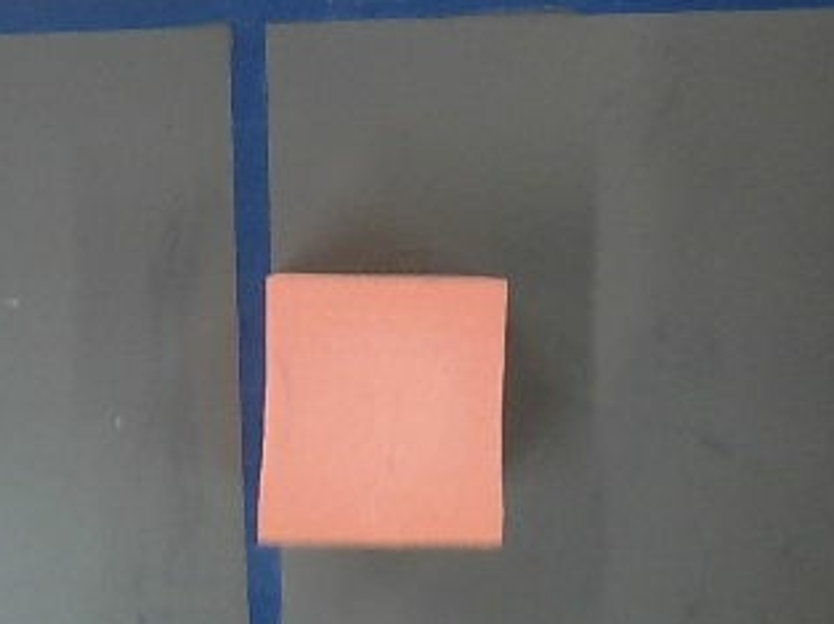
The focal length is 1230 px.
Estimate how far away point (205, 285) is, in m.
0.35
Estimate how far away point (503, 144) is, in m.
0.34
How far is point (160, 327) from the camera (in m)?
0.35
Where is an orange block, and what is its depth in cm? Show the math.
Location: (381, 450)
Edge pixels: (381, 546), (385, 277)
Apparent size = sqrt((385 - 381)^2 + (546 - 277)^2) = 269 px
Real size ≈ 6.4 cm
Depth = focal length * real size / apparent size = 1230 * 6.4 / 269 = 29.3 cm
